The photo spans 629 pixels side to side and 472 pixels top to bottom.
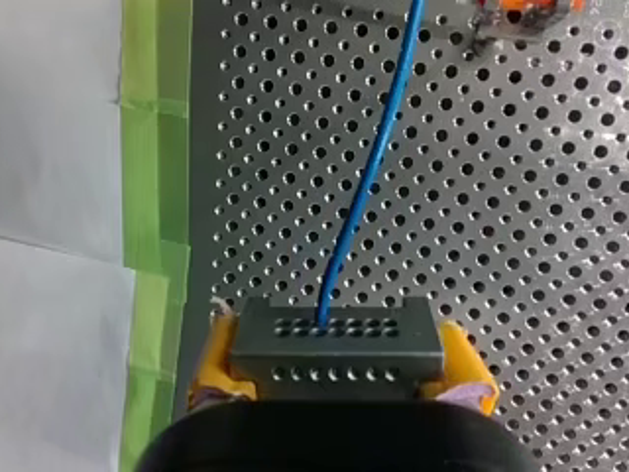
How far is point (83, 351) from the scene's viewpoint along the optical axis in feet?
1.598

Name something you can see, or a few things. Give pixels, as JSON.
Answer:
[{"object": "blue cable", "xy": [372, 177]}, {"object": "grey connector", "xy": [337, 341]}]

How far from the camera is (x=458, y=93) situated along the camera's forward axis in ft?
1.261

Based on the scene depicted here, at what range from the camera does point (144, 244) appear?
1.476 ft

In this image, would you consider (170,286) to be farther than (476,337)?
Yes

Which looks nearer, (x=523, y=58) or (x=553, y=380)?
(x=523, y=58)

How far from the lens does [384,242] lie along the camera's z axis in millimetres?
416

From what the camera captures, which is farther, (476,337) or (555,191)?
(476,337)

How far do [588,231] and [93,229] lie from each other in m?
0.356

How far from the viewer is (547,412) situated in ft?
1.388

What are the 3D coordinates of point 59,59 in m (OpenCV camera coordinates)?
(-0.180, -0.124, 0.429)

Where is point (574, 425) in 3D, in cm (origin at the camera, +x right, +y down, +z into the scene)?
(18.8, 13.7, 42.2)

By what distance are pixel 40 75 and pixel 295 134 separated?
0.190 m

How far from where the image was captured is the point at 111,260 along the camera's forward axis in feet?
1.506

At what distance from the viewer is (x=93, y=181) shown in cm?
44.6

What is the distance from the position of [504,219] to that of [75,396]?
374 mm

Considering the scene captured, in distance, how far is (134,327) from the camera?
1.536ft

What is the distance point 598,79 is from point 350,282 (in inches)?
8.22
